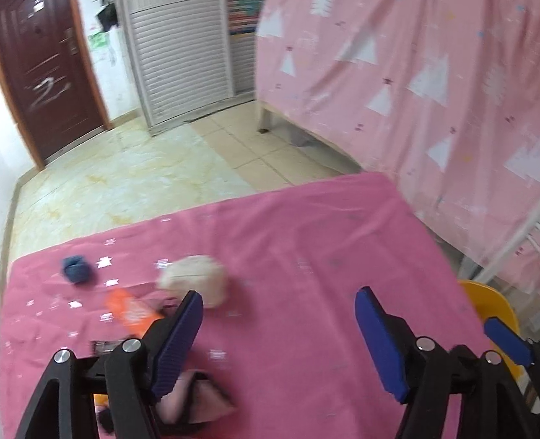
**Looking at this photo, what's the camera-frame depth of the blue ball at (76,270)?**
21.7 centimeters

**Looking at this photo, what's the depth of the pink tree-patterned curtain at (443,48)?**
63.8 centimeters

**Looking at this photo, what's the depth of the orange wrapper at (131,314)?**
18.0 centimeters

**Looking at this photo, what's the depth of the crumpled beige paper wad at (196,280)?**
19.5 centimeters

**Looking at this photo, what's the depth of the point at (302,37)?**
109.0 centimeters

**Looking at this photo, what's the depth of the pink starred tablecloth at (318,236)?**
27.0 centimeters

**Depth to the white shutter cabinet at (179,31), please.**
140.7 centimeters

